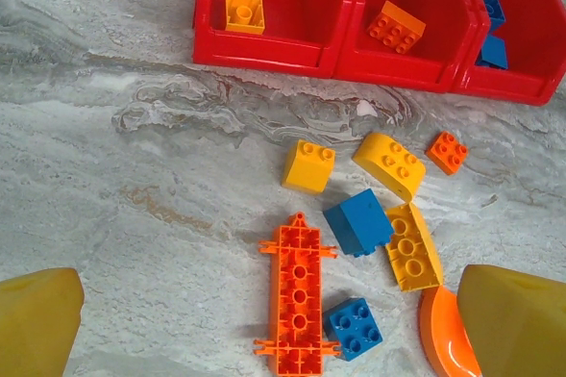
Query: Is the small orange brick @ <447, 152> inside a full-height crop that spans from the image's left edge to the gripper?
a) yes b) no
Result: b
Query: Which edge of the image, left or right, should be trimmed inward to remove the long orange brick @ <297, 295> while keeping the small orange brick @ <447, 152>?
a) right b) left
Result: b
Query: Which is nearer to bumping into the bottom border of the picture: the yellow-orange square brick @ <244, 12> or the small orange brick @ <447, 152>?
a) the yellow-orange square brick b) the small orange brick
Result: b
